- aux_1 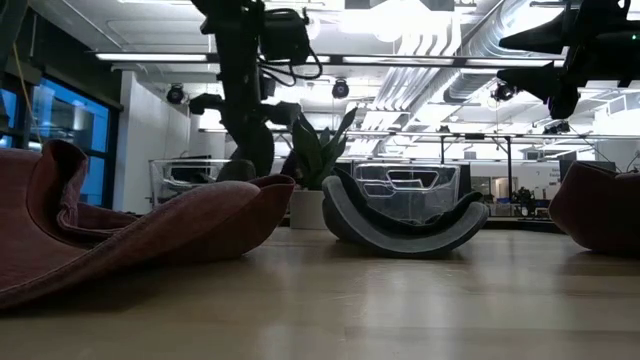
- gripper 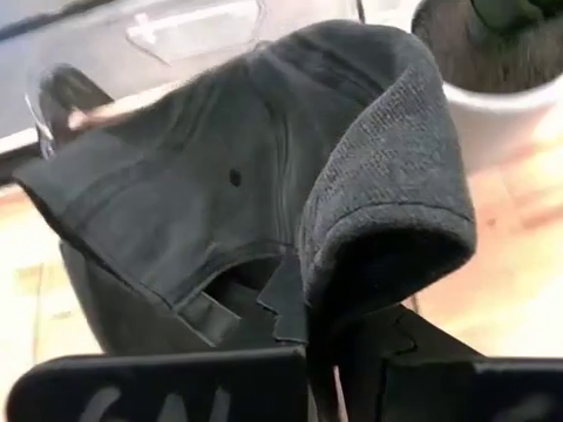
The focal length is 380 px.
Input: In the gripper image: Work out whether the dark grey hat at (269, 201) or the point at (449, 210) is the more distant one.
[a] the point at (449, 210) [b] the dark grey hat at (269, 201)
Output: b
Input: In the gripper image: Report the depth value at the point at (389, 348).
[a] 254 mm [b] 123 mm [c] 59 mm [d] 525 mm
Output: c
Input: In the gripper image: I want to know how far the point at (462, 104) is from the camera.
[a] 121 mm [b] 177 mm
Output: b
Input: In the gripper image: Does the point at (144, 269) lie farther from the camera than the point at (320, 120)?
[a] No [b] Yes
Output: b
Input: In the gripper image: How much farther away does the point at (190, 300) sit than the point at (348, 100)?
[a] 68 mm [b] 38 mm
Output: b
